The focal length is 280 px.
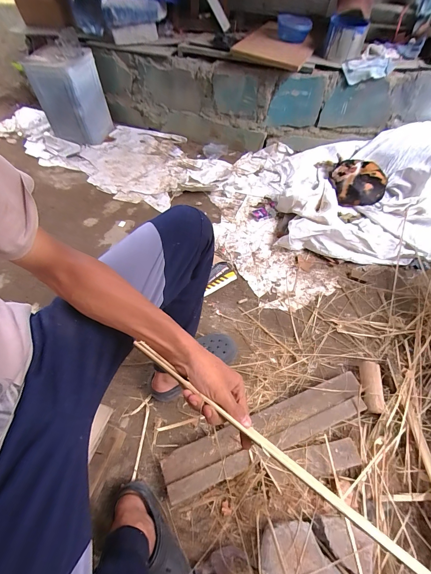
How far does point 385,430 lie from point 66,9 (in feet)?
6.838

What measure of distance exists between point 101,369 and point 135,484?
0.388 meters

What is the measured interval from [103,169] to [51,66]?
0.438m

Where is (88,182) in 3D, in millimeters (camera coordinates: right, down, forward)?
(-601, -494, 1313)

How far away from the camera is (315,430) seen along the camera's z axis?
69.5cm

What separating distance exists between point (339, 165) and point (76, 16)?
1.397m

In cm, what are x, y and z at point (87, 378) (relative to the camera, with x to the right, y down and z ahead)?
(-20.1, 14.4, 43.3)

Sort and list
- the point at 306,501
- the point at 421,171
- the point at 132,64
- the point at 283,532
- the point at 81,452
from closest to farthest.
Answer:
the point at 81,452 → the point at 283,532 → the point at 306,501 → the point at 421,171 → the point at 132,64

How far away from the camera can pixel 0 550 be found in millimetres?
316

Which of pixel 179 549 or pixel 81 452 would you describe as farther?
pixel 179 549

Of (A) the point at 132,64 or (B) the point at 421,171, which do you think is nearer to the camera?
(B) the point at 421,171

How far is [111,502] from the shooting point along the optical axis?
64.1 centimetres

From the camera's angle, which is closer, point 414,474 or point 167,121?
point 414,474

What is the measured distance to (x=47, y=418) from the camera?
390 millimetres

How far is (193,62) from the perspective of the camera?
123.0 centimetres

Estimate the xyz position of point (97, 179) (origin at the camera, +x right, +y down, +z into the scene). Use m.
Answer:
(-0.566, -0.519, 1.331)

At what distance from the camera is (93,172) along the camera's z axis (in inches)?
53.60

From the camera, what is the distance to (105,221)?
1.178 metres

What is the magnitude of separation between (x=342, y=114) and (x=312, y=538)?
5.106 ft

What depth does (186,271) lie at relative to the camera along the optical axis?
0.541 meters

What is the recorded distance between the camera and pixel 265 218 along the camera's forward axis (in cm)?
118.4

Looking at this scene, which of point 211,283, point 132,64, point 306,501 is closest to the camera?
point 306,501

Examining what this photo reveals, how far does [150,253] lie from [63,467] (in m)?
0.333
